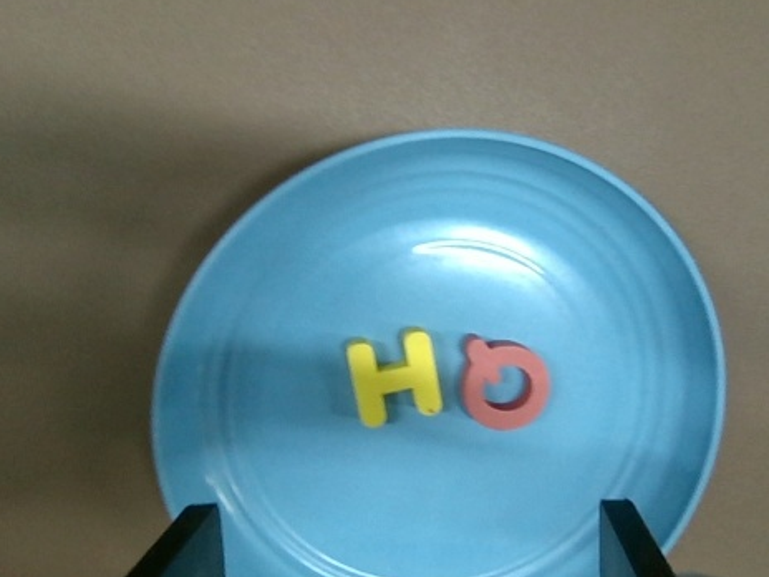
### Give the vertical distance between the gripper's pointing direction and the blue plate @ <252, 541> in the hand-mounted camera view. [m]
down 0.041 m

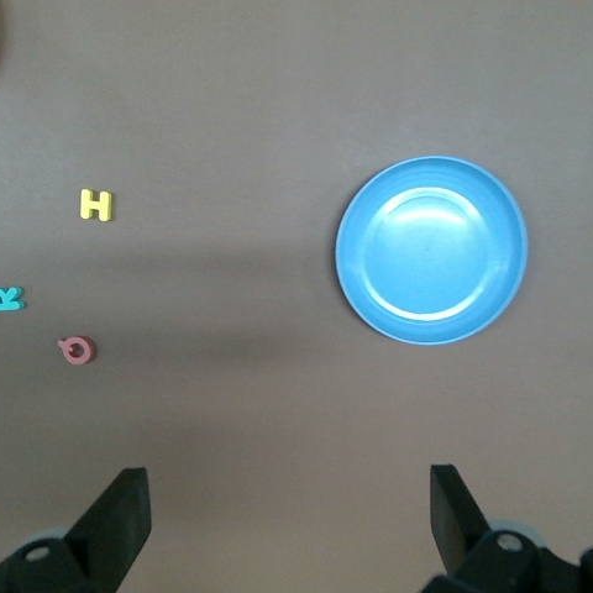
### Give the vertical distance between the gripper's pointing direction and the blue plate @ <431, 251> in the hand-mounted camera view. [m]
up 0.069 m

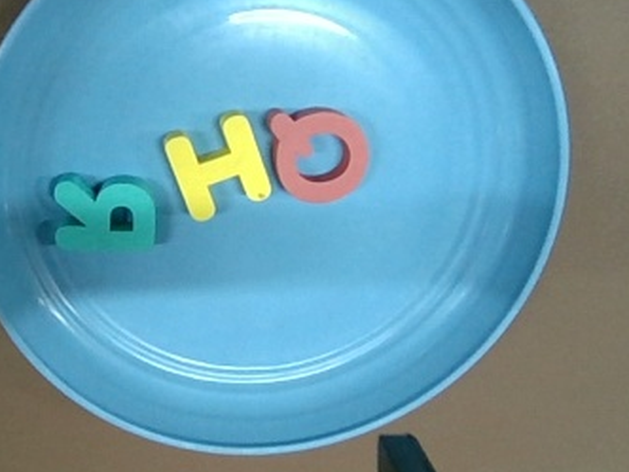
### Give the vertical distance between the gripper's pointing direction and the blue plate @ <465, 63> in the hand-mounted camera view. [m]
up 0.088 m

